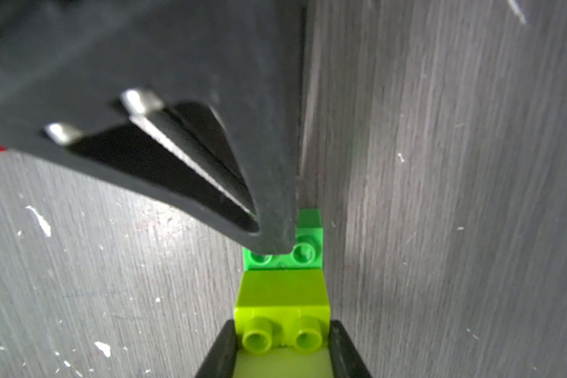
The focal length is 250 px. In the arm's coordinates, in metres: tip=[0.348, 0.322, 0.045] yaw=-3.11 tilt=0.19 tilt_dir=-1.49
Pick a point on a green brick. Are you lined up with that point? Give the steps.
Green brick: at (283, 302)
Spot straight below the gripper: (294, 331)
Gap right in the picture ≈ -0.003 m
Gap up in the picture ≈ 0.016 m
Picture right, in the arm's axes = (cos(yaw), sin(yaw)) = (cos(-3.11), sin(-3.11)) = (-1.000, -0.032)
Picture up, in the arm's axes = (-sin(yaw), cos(yaw)) = (0.032, -1.000)
Move = gap right · picture right + gap up · picture up = -0.003 · (-1.000, -0.032) + 0.016 · (0.032, -1.000) = (0.004, -0.016) m
Target = tip + move = (0.348, 0.322) + (0.004, -0.016) = (0.352, 0.306) m
Length of the move = √(0.004² + (-0.016)²) = 0.016 m
Lined up (within 0.02 m)? 0.016 < 0.02, so yes
